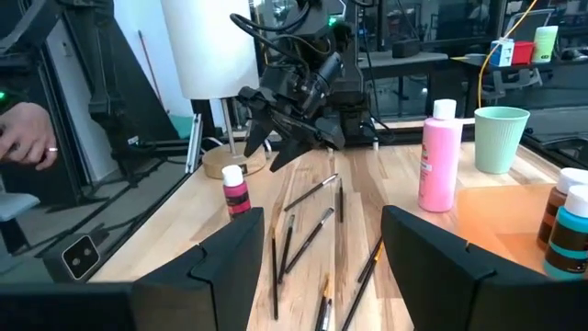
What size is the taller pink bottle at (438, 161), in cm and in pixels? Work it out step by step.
Actual size: about 16.6 cm
Opposite edges: (434, 212), (445, 99)
Apparent size = sqrt((445 - 434)^2 + (212 - 99)^2) = 114 px
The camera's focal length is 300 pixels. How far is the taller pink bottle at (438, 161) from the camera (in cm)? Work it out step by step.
Distance = focal length * actual size / apparent size = 300 * 16.6 / 114 = 43.7 cm
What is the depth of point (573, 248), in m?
0.29
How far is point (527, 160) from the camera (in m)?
0.57
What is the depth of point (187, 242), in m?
0.43
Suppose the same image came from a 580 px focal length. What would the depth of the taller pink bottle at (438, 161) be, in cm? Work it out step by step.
Distance = focal length * actual size / apparent size = 580 * 16.6 / 114 = 84.5 cm
